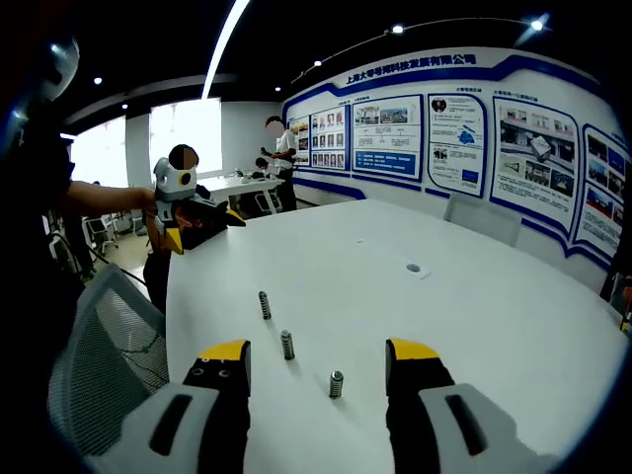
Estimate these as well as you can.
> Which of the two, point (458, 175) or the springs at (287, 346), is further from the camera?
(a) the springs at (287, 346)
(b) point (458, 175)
b
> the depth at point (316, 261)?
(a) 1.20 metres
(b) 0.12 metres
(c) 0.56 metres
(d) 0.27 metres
c
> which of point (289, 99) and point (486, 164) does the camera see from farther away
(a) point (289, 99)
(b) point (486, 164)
a
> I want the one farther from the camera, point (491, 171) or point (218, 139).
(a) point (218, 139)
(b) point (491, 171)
a
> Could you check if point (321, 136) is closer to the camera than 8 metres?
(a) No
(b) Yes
b
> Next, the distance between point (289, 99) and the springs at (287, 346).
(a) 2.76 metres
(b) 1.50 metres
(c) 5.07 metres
c
